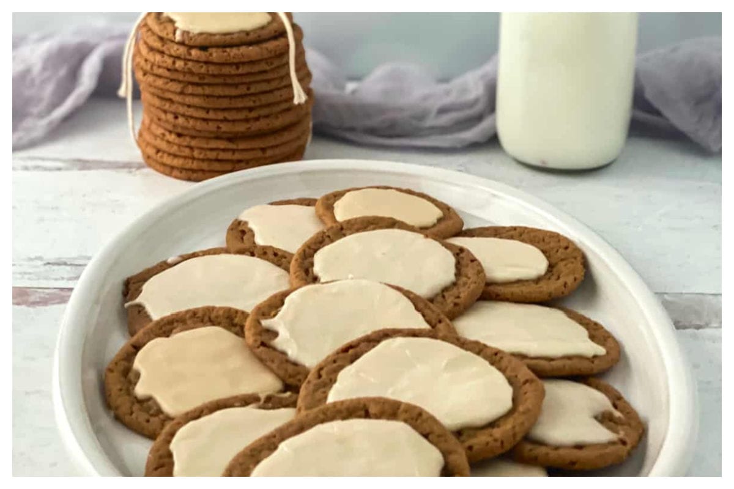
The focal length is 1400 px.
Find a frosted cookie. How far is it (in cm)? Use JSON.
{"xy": [434, 384], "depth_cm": 44.1}
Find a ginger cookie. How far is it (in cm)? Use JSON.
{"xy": [355, 444], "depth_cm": 41.5}
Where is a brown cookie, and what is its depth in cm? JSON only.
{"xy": [467, 437], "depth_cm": 42.7}
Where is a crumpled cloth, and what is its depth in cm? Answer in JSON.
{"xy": [372, 98], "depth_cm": 68.6}
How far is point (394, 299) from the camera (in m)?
0.480
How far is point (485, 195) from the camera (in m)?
0.576
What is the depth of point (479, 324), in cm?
48.4
